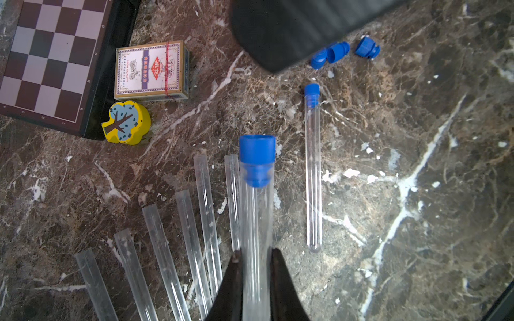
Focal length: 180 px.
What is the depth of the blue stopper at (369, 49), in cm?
18.0
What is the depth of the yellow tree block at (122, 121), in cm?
21.1
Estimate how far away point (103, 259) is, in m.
0.225
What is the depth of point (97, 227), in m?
0.229
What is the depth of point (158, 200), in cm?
21.9
